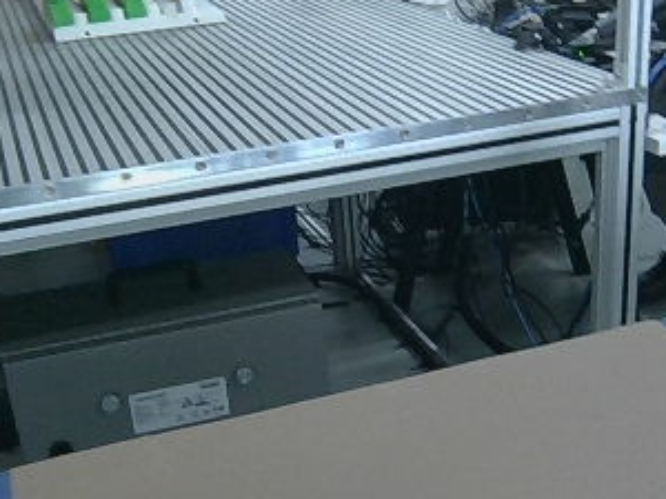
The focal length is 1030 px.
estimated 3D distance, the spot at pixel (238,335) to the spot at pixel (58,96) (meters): 0.410
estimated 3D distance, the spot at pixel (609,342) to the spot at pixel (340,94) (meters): 0.801
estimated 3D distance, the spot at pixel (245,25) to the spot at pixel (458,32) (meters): 0.398
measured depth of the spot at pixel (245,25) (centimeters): 186.2
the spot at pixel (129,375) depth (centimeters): 142.8
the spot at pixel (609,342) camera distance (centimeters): 61.3
